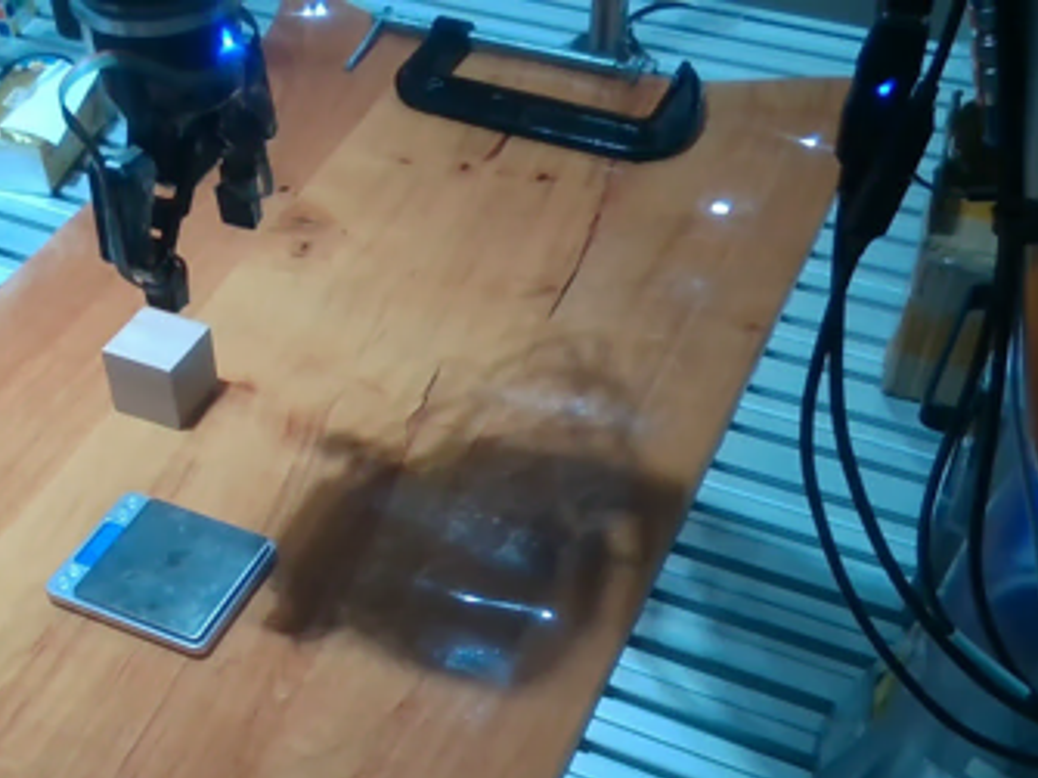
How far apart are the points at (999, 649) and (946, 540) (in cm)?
6.6
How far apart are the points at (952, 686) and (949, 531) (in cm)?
7.9
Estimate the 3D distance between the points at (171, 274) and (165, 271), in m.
0.004
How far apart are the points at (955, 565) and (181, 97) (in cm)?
45.4
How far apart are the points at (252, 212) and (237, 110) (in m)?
0.060
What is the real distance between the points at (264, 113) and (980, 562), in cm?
46.5
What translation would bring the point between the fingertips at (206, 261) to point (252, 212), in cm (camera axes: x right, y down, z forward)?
2.6, -3.3, 1.5
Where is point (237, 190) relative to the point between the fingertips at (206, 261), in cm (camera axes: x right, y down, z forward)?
1.8, -4.4, 0.8
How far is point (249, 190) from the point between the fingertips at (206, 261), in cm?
5.0
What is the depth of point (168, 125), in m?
0.746
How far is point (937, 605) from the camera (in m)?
0.710
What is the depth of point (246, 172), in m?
0.843
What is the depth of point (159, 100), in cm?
72.7
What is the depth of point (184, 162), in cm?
76.6
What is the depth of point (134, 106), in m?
0.734
